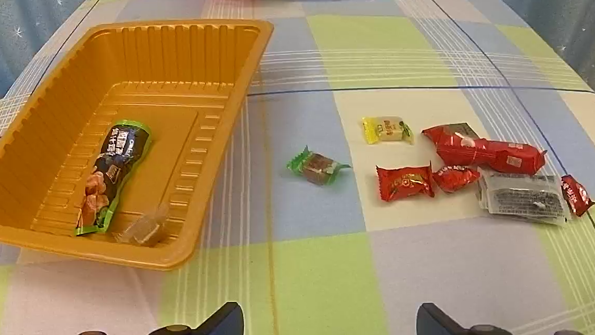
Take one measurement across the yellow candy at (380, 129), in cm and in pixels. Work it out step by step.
Real size ~ 4.3 cm
Opposite edges: (363, 130), (410, 129)
Size in pixels = sqrt((410 - 363)**2 + (130 - 129)**2) = 47 px
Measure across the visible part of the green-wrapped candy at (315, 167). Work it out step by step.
Real size ~ 3.8 cm
Opposite edges: (293, 157), (335, 177)
Size in pixels = sqrt((335 - 293)**2 + (177 - 157)**2) = 47 px
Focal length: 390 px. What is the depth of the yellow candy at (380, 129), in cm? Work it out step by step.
Distance from the camera = focal length * real size / size in pixels = 390 * 4.3 / 47 = 35.7 cm
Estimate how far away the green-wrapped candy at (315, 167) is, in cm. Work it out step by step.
Distance from the camera = focal length * real size / size in pixels = 390 * 3.8 / 47 = 31.5 cm
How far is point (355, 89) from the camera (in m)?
0.390
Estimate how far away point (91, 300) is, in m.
0.236
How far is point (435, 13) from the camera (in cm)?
52.3
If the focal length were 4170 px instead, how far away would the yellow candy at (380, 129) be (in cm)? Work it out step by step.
Distance from the camera = focal length * real size / size in pixels = 4170 * 4.3 / 47 = 381.5 cm
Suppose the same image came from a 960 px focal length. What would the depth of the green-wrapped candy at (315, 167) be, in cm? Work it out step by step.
Distance from the camera = focal length * real size / size in pixels = 960 * 3.8 / 47 = 77.6 cm
